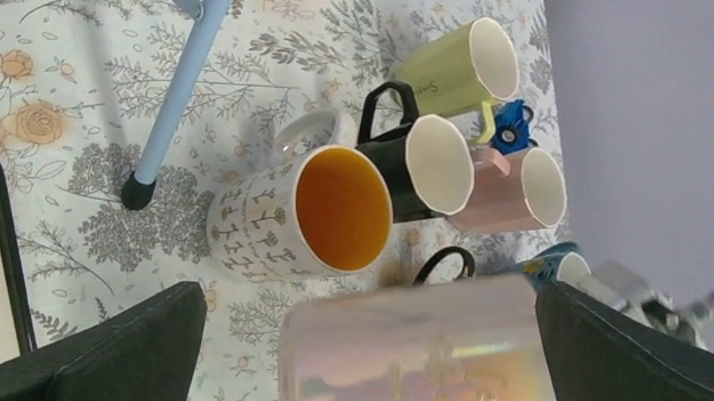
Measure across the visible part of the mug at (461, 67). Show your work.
Real span ≈ 10.0 cm
Opposite edges: (424, 45), (511, 97)
Apparent span = √((511 − 424)² + (97 − 45)²) = 101 px
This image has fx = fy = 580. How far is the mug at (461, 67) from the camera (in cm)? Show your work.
Depth = focal length × real span / apparent span = 580 × 10.0 / 101 = 57.4 cm
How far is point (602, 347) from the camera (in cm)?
10.7
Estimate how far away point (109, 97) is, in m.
0.402
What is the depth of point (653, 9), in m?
0.821
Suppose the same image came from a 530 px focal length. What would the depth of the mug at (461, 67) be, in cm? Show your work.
Depth = focal length × real span / apparent span = 530 × 10.0 / 101 = 52.5 cm
